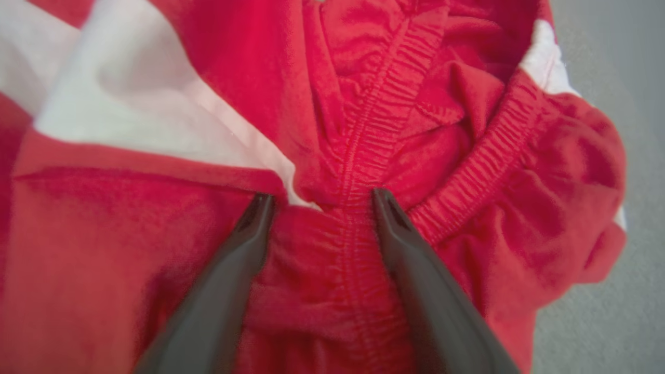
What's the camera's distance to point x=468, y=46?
0.124 meters

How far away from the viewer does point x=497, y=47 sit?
0.123 meters

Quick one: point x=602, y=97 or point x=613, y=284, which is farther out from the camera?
point x=602, y=97

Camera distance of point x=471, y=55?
0.124 meters

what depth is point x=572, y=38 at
0.142 meters

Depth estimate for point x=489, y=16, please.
0.123 meters

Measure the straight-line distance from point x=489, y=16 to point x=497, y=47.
0.016 meters

